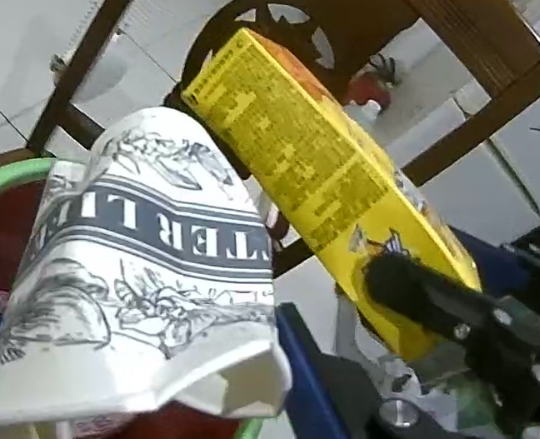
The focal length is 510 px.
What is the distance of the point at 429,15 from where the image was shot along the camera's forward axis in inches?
17.71

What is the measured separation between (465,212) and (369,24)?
1052 mm

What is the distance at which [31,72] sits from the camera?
1.186 m

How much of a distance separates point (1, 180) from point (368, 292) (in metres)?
0.233

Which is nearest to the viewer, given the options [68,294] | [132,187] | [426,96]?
[68,294]

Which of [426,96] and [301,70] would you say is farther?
[426,96]

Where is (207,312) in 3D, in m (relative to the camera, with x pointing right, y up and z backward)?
(-0.012, -0.018, -0.100)

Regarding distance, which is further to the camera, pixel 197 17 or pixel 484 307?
pixel 197 17

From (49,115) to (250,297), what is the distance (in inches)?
22.35

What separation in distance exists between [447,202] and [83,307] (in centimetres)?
143.3

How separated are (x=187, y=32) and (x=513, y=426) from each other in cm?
179.0

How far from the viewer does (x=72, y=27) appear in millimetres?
1366

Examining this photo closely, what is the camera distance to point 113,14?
503 mm

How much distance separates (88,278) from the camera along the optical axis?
0.285 ft

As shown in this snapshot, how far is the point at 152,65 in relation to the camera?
150.7 centimetres

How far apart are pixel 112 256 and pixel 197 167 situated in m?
0.037

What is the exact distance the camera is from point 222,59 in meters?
0.184

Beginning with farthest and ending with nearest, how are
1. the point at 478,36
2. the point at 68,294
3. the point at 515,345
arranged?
the point at 478,36
the point at 515,345
the point at 68,294

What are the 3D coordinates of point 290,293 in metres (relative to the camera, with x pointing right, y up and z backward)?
(0.060, -0.203, -1.416)

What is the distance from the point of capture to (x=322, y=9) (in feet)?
1.561

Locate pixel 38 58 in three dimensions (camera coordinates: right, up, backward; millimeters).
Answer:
(-606, 434, -1224)

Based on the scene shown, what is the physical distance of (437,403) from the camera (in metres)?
1.390
